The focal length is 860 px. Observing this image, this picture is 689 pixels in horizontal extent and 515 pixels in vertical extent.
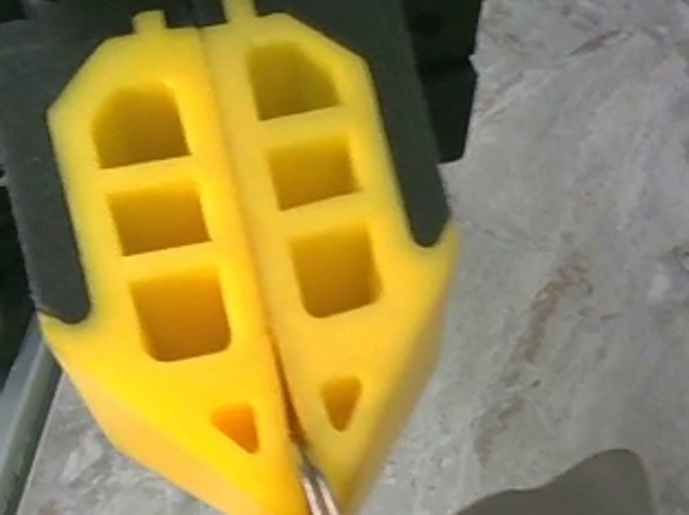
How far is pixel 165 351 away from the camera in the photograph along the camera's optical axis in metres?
0.110

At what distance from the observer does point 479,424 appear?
323 mm

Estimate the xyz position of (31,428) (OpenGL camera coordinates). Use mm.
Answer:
(-120, -66, -335)

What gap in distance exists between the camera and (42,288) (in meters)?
0.101

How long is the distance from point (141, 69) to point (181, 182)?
0.051 feet

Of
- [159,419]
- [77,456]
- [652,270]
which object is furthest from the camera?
[652,270]

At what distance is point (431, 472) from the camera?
309mm

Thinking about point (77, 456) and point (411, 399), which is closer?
point (411, 399)

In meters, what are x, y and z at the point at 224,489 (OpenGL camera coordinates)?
(-0.014, -0.027, -0.100)

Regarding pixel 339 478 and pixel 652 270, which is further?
pixel 652 270

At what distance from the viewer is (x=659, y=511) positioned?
0.291 m

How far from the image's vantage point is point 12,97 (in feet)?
0.353

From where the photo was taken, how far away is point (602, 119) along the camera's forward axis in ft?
1.532

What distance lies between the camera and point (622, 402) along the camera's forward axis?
12.86 inches

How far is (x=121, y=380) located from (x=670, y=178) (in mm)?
383

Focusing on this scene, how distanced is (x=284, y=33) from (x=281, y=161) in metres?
0.017

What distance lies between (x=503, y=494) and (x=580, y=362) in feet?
0.236

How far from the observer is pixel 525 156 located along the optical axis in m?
0.445

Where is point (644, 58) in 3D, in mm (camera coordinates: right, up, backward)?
(180, 120, -511)

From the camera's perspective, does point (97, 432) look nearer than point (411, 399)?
No

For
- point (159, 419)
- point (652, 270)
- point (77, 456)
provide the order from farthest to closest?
1. point (652, 270)
2. point (77, 456)
3. point (159, 419)

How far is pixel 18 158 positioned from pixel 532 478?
24.3 cm
